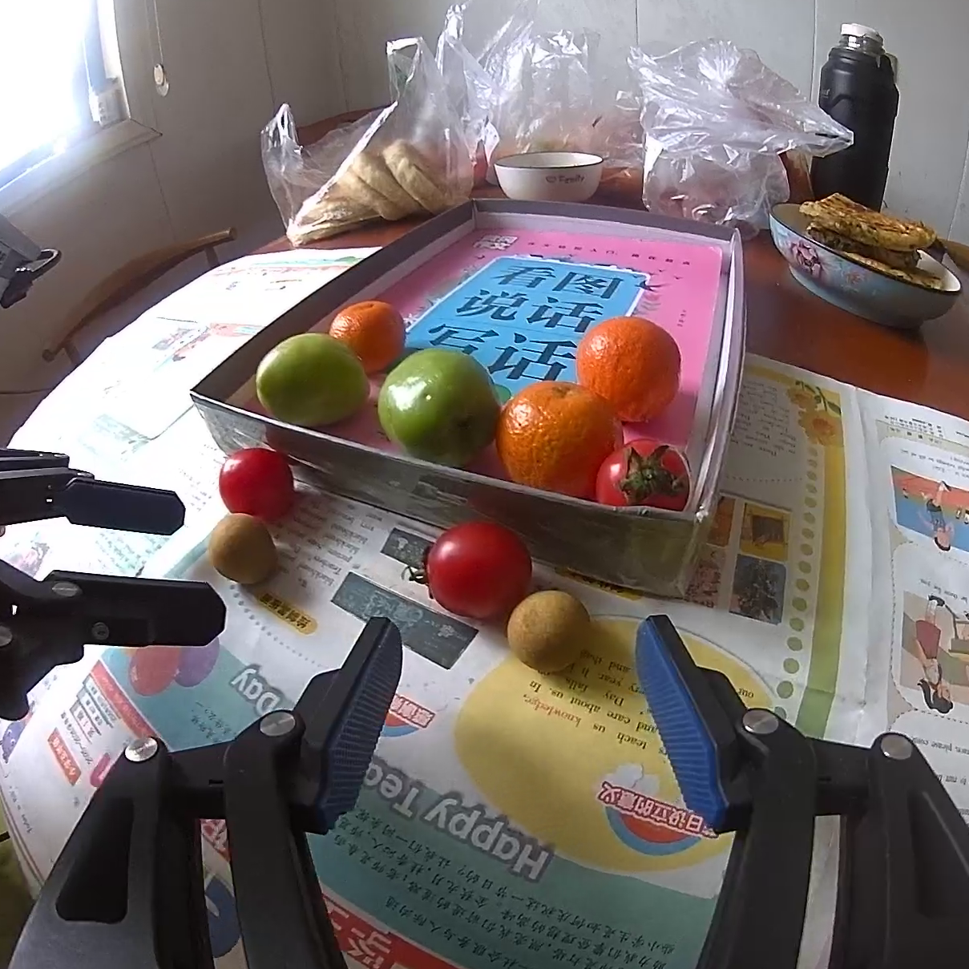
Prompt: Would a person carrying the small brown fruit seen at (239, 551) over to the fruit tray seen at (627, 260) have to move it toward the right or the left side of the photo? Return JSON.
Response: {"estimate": "right"}

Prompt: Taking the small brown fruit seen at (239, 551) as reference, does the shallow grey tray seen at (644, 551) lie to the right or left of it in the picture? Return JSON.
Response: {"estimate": "right"}

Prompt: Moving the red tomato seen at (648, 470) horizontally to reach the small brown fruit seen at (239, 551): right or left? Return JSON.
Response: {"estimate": "left"}

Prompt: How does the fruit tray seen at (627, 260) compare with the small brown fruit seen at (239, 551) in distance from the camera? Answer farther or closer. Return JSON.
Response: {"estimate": "farther"}

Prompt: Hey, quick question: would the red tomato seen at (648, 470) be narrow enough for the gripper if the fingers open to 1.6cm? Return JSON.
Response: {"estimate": false}

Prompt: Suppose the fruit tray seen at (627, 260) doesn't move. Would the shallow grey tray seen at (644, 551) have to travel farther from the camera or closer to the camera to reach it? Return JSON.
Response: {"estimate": "farther"}

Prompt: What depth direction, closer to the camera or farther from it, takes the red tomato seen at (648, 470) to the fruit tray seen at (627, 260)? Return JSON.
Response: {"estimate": "farther"}

